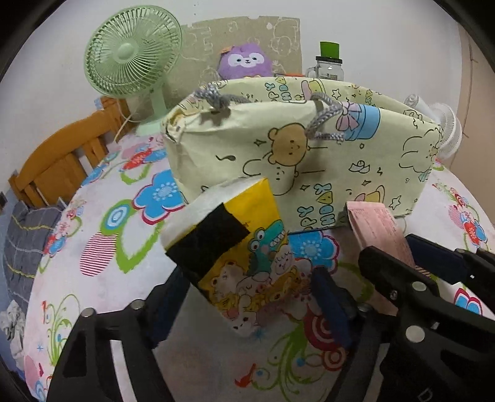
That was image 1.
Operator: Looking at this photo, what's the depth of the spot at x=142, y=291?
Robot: Estimated at 0.121 m.
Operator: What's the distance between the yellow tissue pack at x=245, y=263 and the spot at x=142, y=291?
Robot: The distance is about 0.098 m.
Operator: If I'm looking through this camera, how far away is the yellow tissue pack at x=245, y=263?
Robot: Close to 0.080 m.
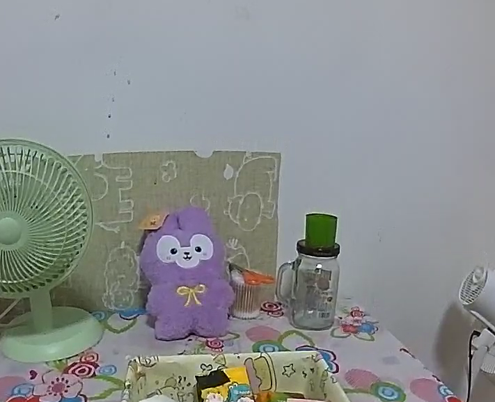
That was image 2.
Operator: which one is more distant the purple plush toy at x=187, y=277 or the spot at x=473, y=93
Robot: The spot at x=473, y=93 is further.
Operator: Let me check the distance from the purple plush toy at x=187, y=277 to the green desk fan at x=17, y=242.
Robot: I get 0.271 m.
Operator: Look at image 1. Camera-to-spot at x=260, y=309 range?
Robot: That's 0.094 m.
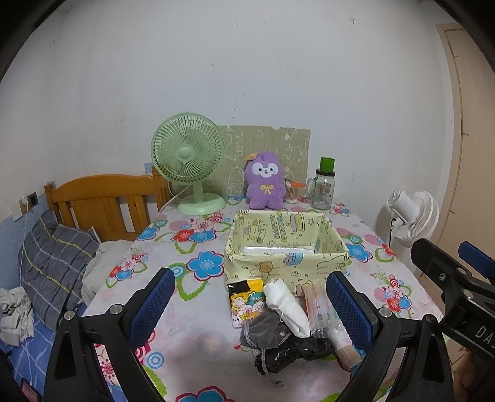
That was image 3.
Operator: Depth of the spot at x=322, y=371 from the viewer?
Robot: Depth: 0.176 m.
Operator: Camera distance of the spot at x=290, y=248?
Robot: It's 0.422 m away.
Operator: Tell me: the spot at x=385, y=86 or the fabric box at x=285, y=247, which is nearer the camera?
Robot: The fabric box at x=285, y=247, by the look of it.
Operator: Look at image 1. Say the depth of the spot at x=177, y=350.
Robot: 0.092 m, roughly.
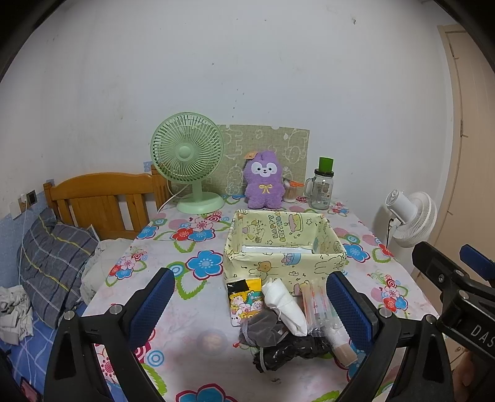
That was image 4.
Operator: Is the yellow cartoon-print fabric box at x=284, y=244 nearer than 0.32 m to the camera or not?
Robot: Nope
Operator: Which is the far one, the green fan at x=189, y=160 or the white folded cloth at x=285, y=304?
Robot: Looks like the green fan.
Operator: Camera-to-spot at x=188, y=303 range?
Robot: It's roughly 0.294 m from the lens.
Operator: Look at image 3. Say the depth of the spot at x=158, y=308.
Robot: I'd estimate 0.084 m.
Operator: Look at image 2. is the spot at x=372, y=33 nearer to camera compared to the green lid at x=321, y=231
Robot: Nope
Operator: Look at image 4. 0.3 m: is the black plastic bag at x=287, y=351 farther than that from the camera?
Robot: Nope
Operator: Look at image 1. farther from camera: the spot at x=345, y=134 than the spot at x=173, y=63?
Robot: Nope
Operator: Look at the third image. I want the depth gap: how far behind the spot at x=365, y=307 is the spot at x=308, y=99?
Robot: I'd say 0.547 m.
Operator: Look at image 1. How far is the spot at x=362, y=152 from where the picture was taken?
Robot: Depth: 0.088 m.
